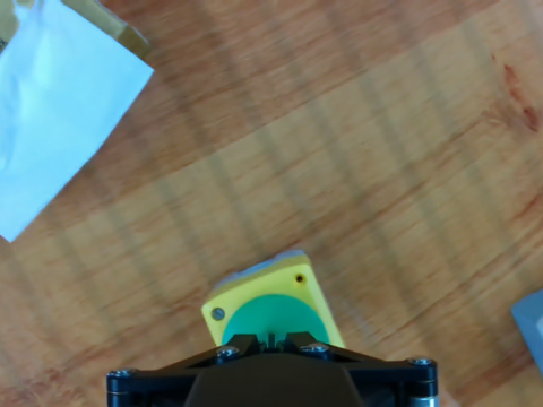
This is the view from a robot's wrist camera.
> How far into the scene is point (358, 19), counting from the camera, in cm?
35.9 centimetres
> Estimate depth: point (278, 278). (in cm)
30.0 centimetres
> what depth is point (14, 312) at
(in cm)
36.9 centimetres
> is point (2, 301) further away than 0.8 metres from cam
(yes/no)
no
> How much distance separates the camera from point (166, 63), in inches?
14.2 inches
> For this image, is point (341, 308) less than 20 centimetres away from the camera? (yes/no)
no
